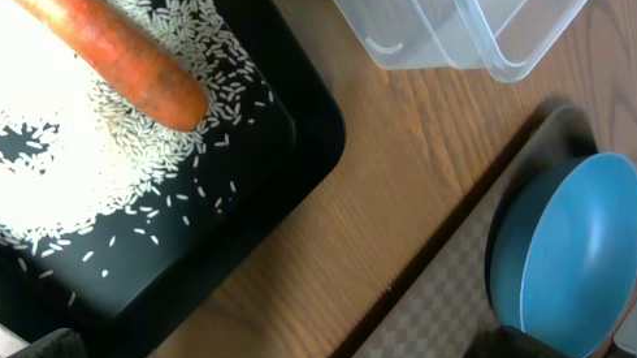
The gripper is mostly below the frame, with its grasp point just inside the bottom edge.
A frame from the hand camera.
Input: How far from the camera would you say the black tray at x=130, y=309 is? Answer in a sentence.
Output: Looking through the camera, the black tray at x=130, y=309 is about 23.2 centimetres away.
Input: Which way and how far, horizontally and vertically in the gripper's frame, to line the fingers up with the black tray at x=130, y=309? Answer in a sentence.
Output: To line the gripper up with the black tray at x=130, y=309 in its own frame, it should move 8.5 centimetres left and 8.3 centimetres down.
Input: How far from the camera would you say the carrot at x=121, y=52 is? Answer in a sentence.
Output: Looking through the camera, the carrot at x=121, y=52 is about 18.6 centimetres away.
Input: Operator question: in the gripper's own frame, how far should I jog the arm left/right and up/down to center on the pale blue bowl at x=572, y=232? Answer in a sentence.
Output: To line the gripper up with the pale blue bowl at x=572, y=232 in its own frame, it should move 29.2 centimetres right and 14.3 centimetres down.
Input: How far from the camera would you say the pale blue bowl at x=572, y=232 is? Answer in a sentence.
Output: Looking through the camera, the pale blue bowl at x=572, y=232 is about 42.4 centimetres away.
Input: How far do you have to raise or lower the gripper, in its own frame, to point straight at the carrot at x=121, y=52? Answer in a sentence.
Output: The gripper's vertical error to the carrot at x=121, y=52, expressed in its own frame, is 4.9 centimetres up.
